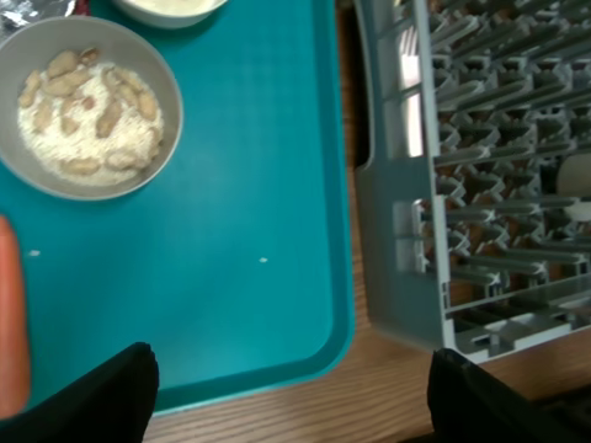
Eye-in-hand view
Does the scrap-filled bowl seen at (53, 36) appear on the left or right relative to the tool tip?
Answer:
left
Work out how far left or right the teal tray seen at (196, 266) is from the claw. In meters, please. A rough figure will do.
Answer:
left by 0.08 meters
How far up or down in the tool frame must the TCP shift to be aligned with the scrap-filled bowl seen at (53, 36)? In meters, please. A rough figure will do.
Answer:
up by 0.07 meters
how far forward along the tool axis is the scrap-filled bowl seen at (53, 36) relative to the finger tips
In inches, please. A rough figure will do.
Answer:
9 inches
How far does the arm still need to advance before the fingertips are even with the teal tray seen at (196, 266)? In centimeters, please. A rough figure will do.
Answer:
21 centimeters
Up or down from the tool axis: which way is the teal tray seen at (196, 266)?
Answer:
down
